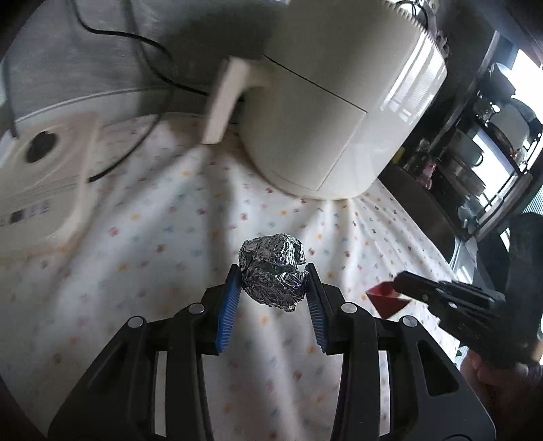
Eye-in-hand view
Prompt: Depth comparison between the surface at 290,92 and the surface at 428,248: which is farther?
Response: The surface at 428,248.

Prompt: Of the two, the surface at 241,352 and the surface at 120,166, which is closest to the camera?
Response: The surface at 241,352.

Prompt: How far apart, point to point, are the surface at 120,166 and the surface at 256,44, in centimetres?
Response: Around 29.1 centimeters.

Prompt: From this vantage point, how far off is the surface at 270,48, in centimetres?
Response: Around 19.6 centimeters.

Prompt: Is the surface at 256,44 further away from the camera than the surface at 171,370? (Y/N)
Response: Y.

